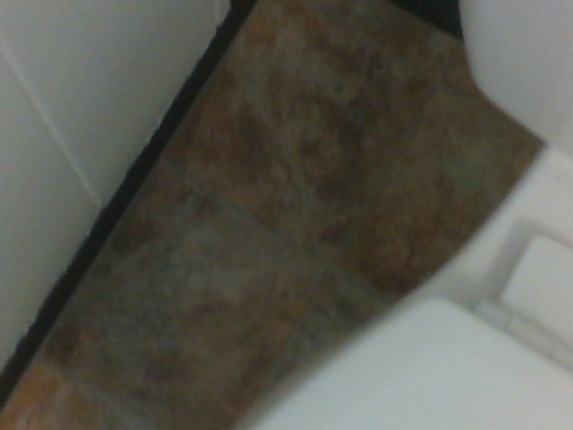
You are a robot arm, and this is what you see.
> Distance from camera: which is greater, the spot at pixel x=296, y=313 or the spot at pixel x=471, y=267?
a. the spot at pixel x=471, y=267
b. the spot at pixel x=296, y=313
b. the spot at pixel x=296, y=313
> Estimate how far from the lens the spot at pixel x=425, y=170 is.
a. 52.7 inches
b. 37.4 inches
b. 37.4 inches
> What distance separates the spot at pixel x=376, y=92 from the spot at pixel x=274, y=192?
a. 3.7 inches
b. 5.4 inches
b. 5.4 inches
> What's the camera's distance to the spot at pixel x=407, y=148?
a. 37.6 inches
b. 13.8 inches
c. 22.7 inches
a. 37.6 inches
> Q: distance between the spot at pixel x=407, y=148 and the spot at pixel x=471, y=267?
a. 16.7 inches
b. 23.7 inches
a. 16.7 inches
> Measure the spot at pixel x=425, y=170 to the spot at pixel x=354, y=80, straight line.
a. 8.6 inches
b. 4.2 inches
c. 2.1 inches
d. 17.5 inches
b. 4.2 inches
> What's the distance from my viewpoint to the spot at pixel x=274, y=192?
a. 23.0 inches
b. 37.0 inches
b. 37.0 inches
